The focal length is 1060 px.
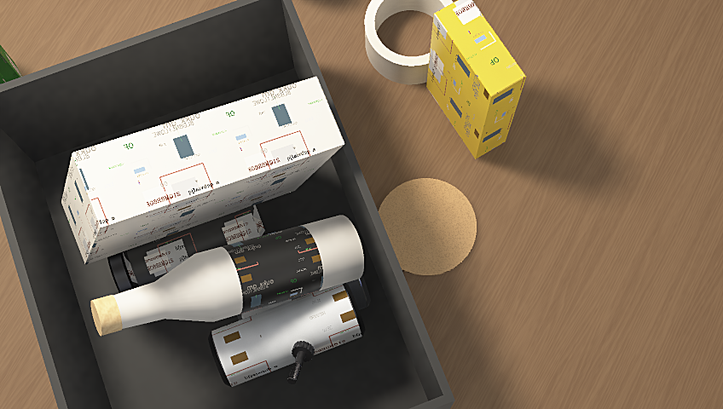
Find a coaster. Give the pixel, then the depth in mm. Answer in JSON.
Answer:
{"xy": [429, 226], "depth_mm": 1066}

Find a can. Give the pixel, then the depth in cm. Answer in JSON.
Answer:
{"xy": [281, 331], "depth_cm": 93.4}

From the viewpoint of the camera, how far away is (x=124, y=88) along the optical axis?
1.02m

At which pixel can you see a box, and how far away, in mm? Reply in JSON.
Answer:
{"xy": [473, 77], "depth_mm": 945}

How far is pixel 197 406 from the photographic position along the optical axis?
40.20 inches

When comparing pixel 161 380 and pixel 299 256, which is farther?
pixel 161 380

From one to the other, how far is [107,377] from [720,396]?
589mm

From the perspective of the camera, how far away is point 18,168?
1009 mm

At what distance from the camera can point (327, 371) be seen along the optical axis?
1028 millimetres

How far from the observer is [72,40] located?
113.7 centimetres

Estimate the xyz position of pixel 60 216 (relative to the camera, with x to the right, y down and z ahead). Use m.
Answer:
(-0.305, 0.012, 1.078)

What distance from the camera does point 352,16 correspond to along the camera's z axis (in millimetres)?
1138

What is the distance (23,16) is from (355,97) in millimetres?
371

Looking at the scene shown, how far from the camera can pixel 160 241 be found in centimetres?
100.3

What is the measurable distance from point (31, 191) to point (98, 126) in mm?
95

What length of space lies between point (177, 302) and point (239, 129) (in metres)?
0.15

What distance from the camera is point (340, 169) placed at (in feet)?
3.36

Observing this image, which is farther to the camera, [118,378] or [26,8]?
[26,8]

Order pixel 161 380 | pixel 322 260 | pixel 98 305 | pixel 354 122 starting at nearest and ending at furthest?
pixel 98 305
pixel 322 260
pixel 161 380
pixel 354 122

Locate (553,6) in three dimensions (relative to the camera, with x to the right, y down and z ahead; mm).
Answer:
(205, -212, 1137)
